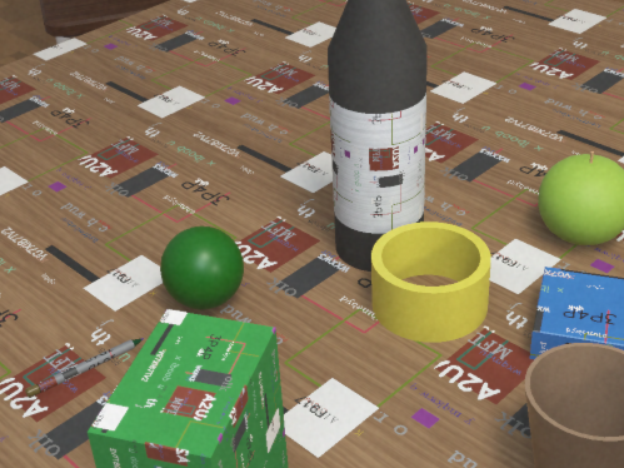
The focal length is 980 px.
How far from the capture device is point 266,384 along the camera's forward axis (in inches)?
20.04

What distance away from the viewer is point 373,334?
759 millimetres

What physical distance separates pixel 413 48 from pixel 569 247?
23.8 centimetres

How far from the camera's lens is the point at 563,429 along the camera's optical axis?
568mm

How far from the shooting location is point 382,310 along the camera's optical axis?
0.759 meters

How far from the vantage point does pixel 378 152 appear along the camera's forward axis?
0.754 meters

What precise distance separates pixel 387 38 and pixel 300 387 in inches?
10.30

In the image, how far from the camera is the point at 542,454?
0.604 metres

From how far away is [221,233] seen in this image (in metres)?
0.775

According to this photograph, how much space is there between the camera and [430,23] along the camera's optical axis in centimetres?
123.3

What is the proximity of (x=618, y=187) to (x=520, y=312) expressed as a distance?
0.133 meters

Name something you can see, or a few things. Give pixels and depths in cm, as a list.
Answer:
- bottle (377, 93): 72.5 cm
- box (594, 312): 72.5 cm
- pen (81, 368): 73.4 cm

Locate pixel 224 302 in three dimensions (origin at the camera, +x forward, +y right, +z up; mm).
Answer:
(778, -70, -54)

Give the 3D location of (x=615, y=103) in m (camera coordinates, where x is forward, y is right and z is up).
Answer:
(1.040, 0.322, 0.139)
